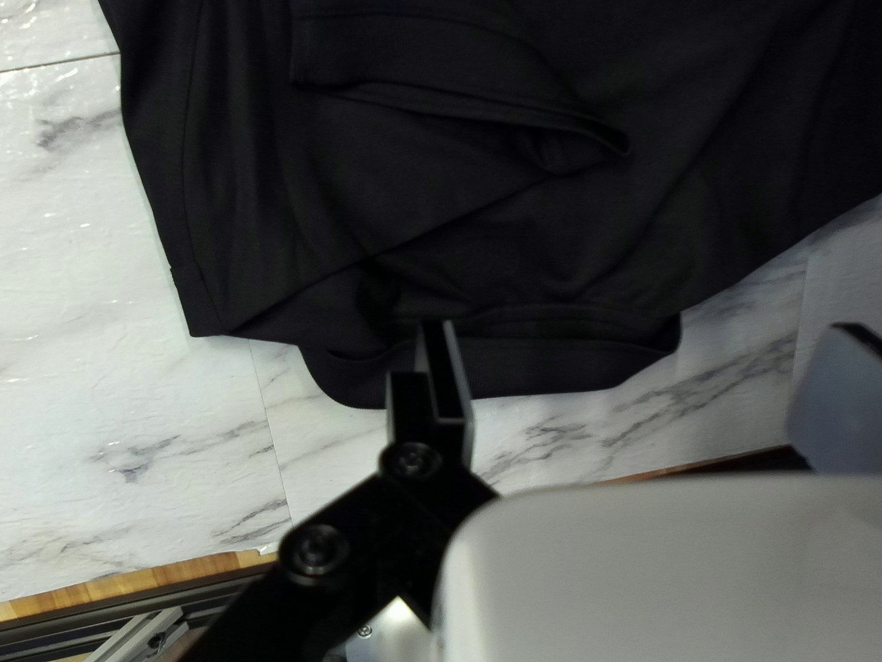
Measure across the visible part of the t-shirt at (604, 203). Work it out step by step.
Physical size ≈ 35.0 cm
Endpoints: (150, 203), (857, 203)
Apparent size = 857 - 150 = 707 px
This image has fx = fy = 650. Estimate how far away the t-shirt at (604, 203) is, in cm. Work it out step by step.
Distance = focal length * physical size / apparent size = 650 * 35.0 / 707 = 32.2 cm
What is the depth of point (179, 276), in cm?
29.8
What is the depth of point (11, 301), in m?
0.309
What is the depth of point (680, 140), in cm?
30.6
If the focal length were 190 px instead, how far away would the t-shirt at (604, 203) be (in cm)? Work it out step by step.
Distance = focal length * physical size / apparent size = 190 * 35.0 / 707 = 9.4 cm
